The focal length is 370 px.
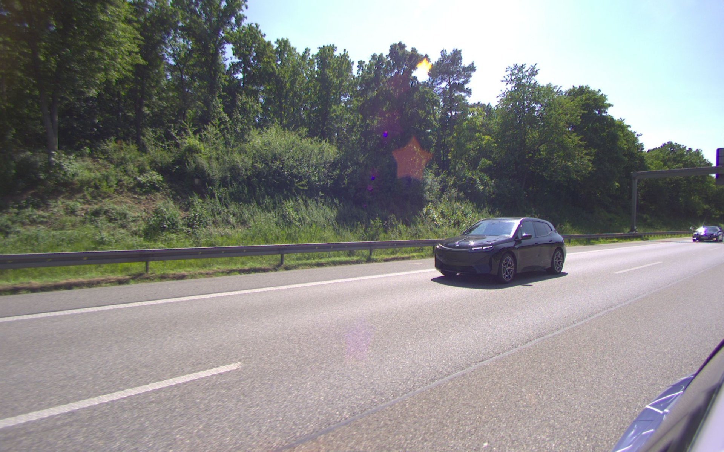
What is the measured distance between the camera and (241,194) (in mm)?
18136

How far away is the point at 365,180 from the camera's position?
22.9 meters

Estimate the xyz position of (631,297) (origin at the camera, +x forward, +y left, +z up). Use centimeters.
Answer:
(758, -556, -148)

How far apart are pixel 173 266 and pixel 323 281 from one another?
6234 mm

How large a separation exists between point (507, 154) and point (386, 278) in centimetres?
3403

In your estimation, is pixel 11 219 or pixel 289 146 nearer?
pixel 11 219

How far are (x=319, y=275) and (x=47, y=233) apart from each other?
887 cm

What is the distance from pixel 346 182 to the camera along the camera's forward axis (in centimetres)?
2185

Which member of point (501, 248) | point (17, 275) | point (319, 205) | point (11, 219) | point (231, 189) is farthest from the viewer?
point (319, 205)

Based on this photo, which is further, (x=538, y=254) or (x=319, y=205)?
(x=319, y=205)

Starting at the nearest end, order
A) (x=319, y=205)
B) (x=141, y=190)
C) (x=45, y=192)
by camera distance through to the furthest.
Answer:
(x=45, y=192), (x=141, y=190), (x=319, y=205)

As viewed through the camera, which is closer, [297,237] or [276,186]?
[297,237]

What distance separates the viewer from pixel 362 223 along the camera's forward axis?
20.3 m

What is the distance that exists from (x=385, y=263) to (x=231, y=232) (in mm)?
6601

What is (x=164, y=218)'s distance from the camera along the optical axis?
1442 centimetres

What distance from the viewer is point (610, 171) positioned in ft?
148

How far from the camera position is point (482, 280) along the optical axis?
31.7 ft

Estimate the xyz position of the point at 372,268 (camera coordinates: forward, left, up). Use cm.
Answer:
(1209, -51, -146)

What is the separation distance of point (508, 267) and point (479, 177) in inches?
955

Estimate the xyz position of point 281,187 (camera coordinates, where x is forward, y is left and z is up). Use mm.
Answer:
(20281, 4109, 1814)

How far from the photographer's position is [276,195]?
18941 mm

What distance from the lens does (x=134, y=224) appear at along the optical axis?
1418cm

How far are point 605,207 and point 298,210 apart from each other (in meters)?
51.7
